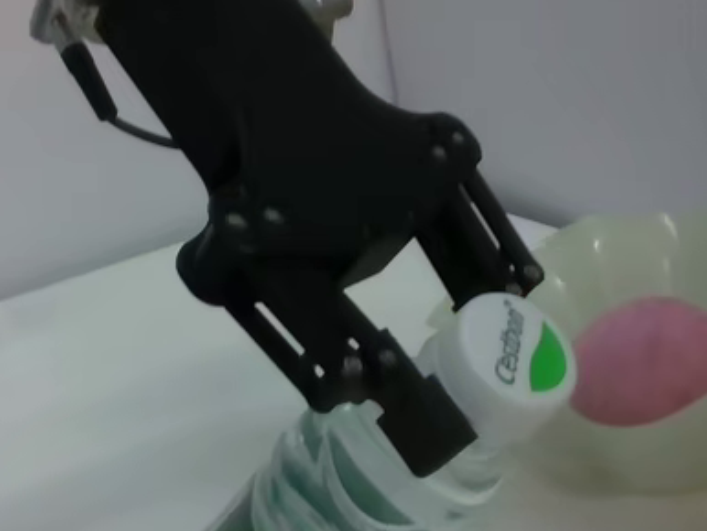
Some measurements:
1. Hey, how wide's the white cap (centimetres)?
3.5 cm
2. Depth reading at the white cap (centimetres)?
28.0 cm
